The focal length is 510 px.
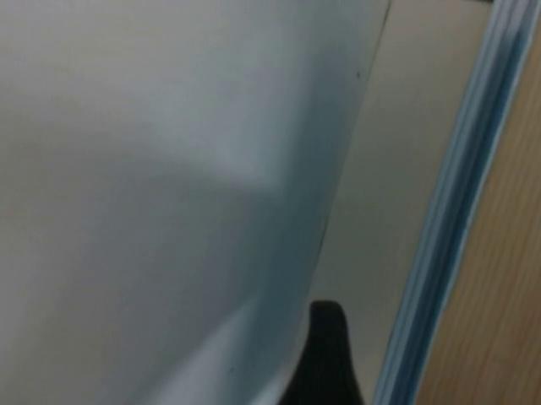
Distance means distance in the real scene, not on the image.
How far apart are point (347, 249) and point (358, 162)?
31mm

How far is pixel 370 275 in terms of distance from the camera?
180mm

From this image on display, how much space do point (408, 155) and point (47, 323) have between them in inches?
5.30

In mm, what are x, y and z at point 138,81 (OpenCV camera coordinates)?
(-22, -22, 88)

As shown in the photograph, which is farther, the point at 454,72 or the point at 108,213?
the point at 454,72

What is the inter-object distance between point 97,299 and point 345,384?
44mm

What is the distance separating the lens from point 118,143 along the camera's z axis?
0.087m

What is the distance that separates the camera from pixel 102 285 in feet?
0.295

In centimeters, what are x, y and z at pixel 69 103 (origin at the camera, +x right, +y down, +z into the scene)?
(-2.9, -1.6, 7.6)

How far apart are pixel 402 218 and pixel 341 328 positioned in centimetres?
9.1

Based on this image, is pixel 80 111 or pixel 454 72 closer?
pixel 80 111

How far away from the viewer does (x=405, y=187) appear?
0.589 feet

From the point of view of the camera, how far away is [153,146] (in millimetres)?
95

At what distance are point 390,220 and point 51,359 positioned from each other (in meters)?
0.125

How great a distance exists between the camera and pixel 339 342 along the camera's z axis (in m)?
0.090

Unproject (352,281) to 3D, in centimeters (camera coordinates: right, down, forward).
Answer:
(3.0, 2.5, 18.0)

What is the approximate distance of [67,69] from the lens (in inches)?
2.92

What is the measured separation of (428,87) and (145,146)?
4.70 inches

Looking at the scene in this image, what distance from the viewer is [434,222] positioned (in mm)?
177

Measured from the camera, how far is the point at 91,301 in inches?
3.48
